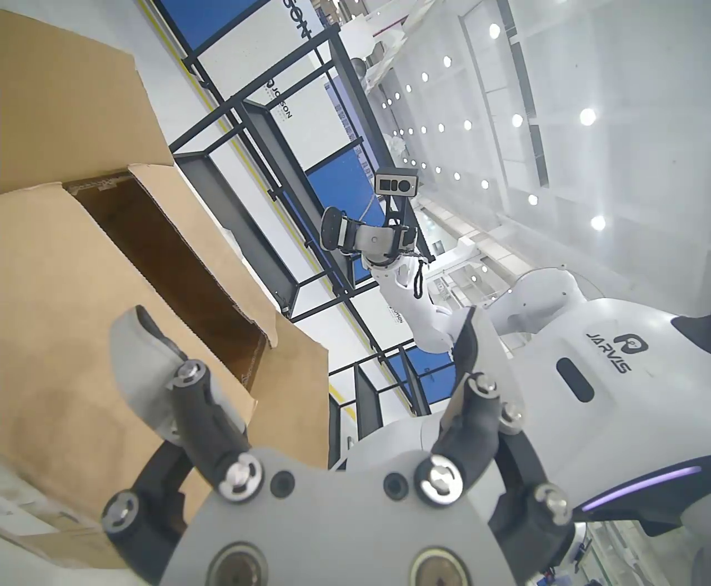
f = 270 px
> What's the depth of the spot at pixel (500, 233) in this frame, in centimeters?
527.7 centimeters
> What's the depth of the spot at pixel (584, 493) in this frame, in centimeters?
29.7 centimeters
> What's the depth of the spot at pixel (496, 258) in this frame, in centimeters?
493.5 centimeters
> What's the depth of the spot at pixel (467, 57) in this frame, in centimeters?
428.5 centimeters
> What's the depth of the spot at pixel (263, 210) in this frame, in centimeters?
274.7 centimeters
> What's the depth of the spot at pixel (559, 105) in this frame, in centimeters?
351.7 centimeters
